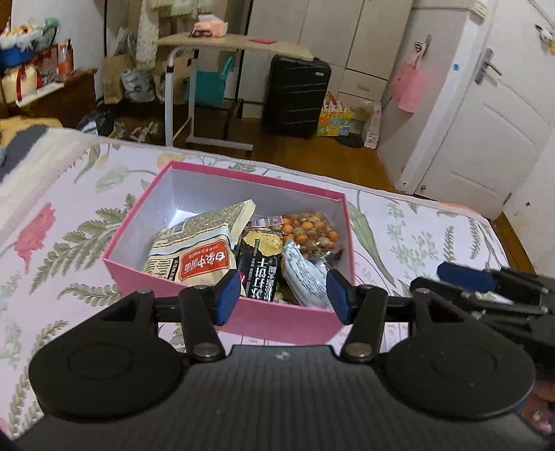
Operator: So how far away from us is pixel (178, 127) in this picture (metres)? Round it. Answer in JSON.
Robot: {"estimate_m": 1.22}
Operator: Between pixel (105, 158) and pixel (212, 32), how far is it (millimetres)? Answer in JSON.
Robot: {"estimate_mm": 696}
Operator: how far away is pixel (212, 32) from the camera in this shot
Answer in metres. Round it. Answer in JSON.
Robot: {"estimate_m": 0.84}
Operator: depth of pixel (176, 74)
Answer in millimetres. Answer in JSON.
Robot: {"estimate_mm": 1233}
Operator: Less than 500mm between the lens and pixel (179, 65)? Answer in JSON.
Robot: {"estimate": false}
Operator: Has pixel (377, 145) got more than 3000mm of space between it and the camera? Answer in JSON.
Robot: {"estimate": false}
